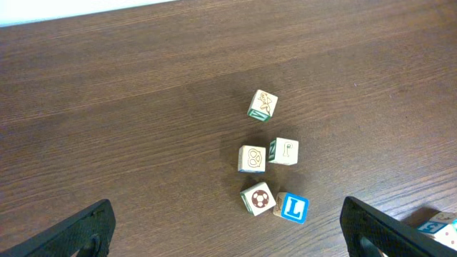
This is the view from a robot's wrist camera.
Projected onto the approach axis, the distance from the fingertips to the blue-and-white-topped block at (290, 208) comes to 140 millimetres.
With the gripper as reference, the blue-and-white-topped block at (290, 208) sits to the right.
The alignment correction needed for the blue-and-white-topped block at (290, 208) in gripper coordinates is 75 millimetres right and 138 millimetres down.
